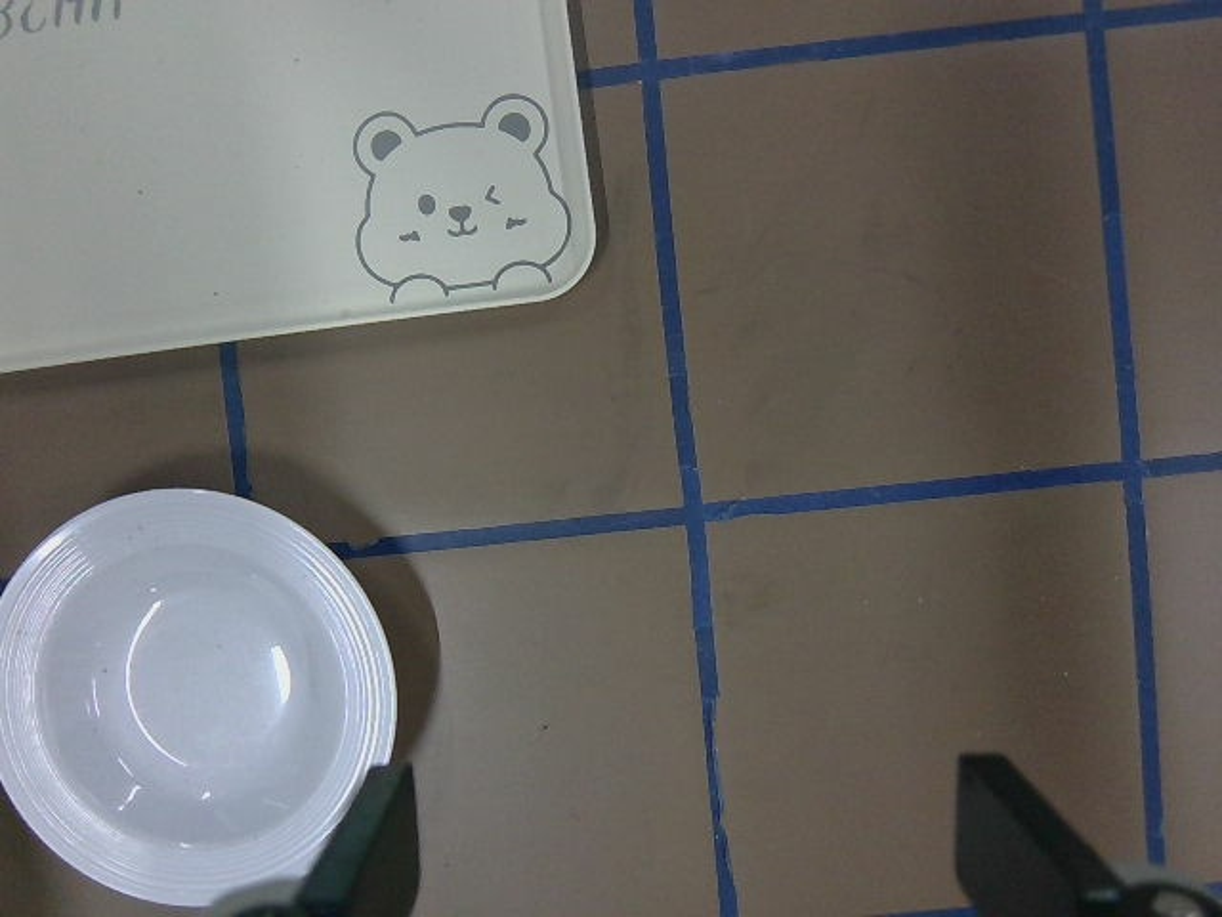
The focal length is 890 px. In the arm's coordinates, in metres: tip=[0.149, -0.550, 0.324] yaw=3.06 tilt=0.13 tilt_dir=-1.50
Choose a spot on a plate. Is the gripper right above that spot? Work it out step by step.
Plate: pixel (193, 717)
Spot straight below the gripper: (651, 572)
Error right in the picture: about -0.258 m
Error up in the picture: about -0.076 m
Picture right, in the arm's axes = (cos(yaw), sin(yaw)) = (cos(3.06), sin(3.06)) = (-0.997, 0.082)
Picture up, in the arm's axes = (-sin(yaw), cos(yaw)) = (-0.082, -0.997)
Move = error right * picture right + error up * picture up = -0.258 * (-0.997, 0.082) + (-0.076) * (-0.082, -0.997) = (0.263, 0.055) m
New position = tip + move = (0.149, -0.550) + (0.263, 0.055) = (0.412, -0.495) m
Distance to move = sqrt(0.263^2 + 0.055^2) = 0.269 m
Lined up (within 0.02 m)? 0.269 >= 0.02, so no
